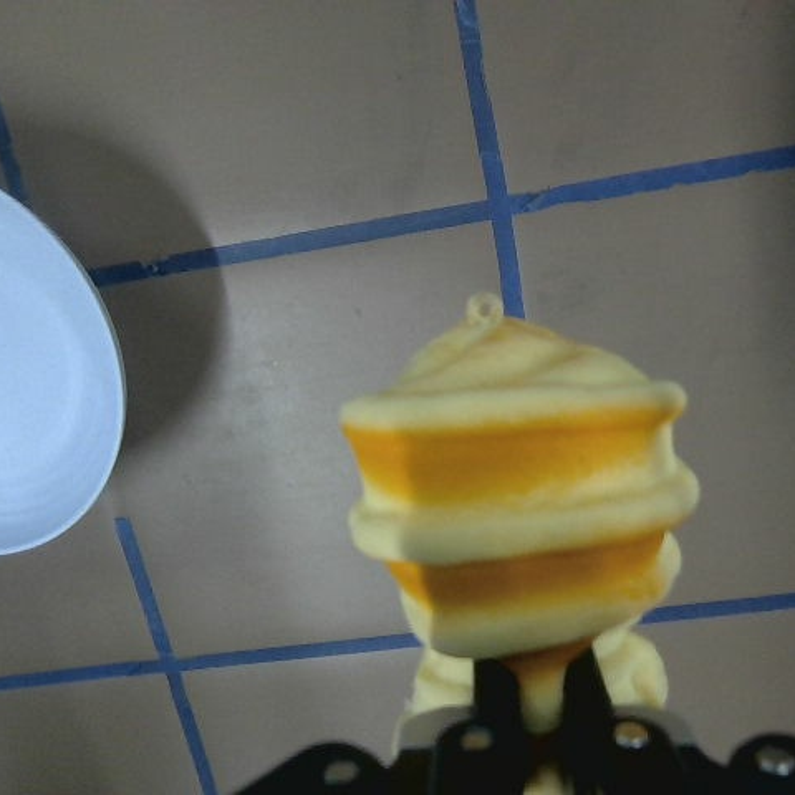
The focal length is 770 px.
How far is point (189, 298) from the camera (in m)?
0.410
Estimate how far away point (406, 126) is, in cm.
37.6
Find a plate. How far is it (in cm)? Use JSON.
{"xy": [30, 355], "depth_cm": 42.6}
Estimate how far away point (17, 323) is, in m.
0.421
